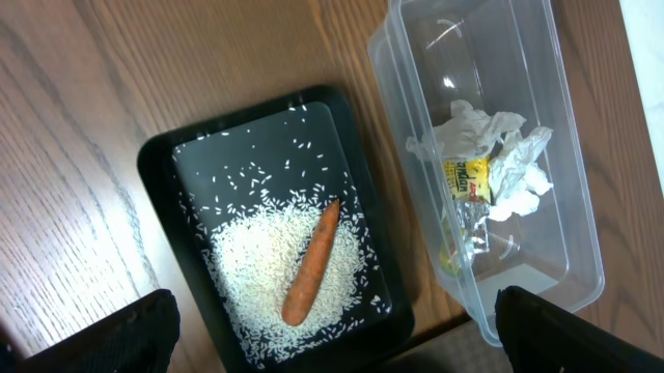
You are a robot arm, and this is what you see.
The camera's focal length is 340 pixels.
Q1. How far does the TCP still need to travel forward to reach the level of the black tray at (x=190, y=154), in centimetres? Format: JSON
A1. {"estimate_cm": 22.7}

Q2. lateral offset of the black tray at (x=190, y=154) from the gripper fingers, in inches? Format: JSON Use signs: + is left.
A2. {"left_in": 5.3}

